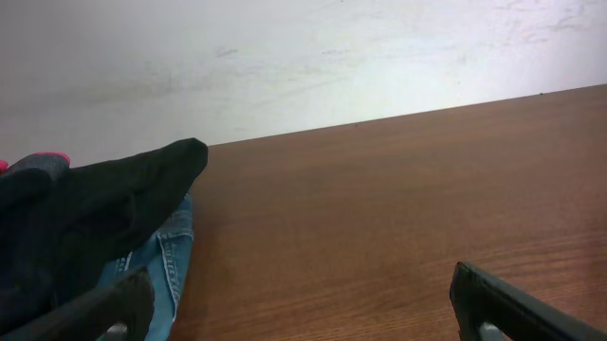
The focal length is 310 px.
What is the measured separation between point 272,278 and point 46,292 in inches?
7.05

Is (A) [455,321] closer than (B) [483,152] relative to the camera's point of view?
Yes

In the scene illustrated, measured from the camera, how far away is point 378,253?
326 millimetres

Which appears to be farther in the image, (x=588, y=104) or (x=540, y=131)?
(x=588, y=104)

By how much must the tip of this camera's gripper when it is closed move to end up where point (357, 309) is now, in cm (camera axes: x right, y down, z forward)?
(4.8, 8.9, 17.6)

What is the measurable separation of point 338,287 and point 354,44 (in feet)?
1.428

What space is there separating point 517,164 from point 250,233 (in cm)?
39.0

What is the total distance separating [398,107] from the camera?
0.633 metres

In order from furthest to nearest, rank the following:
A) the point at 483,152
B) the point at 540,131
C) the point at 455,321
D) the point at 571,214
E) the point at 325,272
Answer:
the point at 540,131 → the point at 483,152 → the point at 571,214 → the point at 325,272 → the point at 455,321

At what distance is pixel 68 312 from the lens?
2.57 inches

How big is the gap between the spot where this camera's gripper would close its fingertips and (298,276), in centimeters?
22.8

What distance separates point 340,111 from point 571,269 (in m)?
0.434

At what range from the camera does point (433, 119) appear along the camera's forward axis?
60.9cm

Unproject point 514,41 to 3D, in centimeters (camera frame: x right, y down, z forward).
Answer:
(41.3, -25.6, 59.8)

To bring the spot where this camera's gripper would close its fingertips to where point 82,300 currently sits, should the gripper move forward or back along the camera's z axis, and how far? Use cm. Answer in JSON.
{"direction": "back", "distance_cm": 2.5}

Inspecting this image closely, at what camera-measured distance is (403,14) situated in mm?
544

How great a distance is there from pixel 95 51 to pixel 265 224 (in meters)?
0.411

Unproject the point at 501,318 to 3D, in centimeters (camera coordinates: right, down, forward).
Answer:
(4.7, 3.5, 7.2)

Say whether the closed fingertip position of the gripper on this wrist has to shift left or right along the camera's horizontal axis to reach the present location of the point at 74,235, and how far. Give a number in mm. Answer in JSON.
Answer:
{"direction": "left", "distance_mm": 183}

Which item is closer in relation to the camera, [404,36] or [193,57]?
[193,57]

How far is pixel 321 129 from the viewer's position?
62.6 centimetres

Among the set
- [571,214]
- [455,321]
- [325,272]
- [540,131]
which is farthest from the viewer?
[540,131]

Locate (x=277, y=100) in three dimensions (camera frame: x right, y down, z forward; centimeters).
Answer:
(-5.1, -13.4, 58.9)

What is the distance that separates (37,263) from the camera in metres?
0.213

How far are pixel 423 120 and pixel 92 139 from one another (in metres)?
0.636

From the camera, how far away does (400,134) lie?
0.566 m

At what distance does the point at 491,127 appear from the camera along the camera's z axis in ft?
1.815
